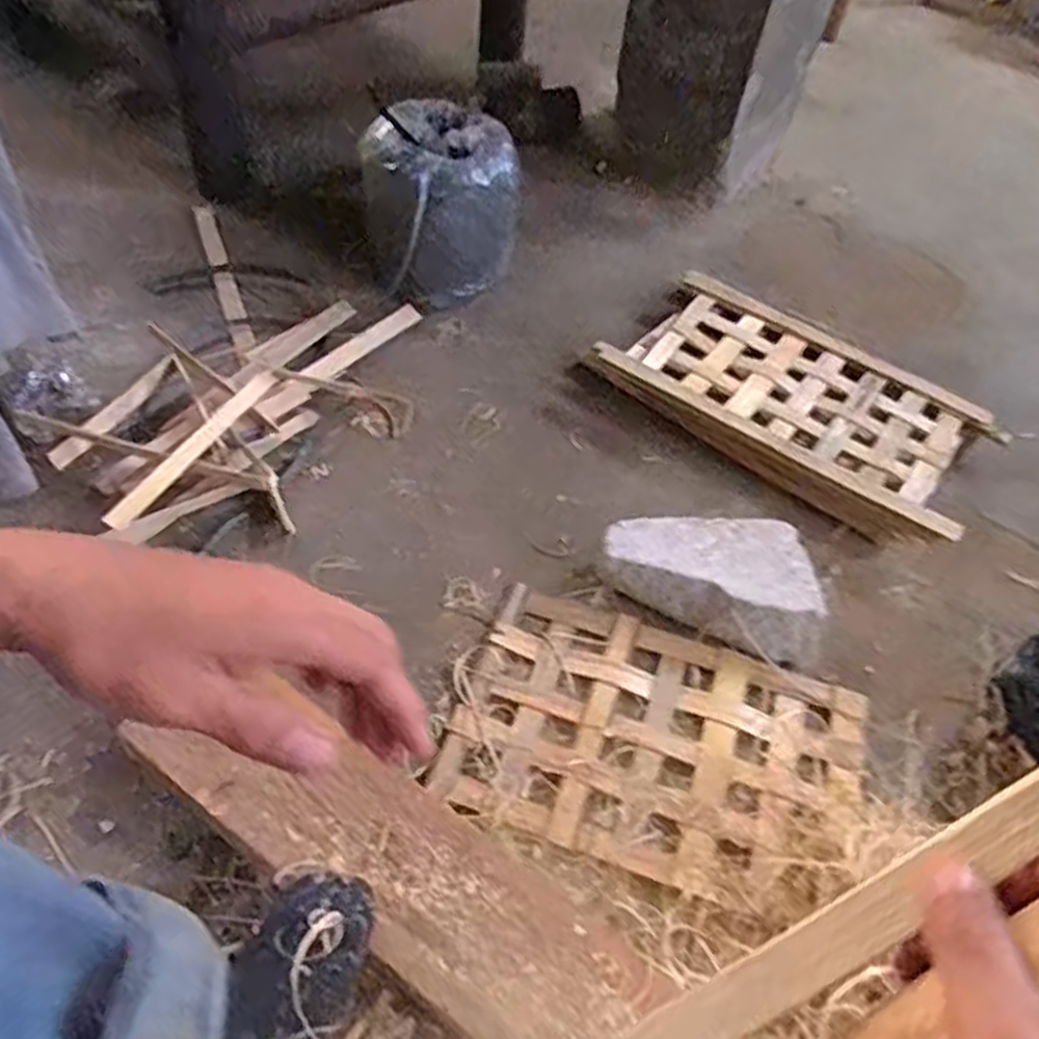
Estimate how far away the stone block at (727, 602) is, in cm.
80.7
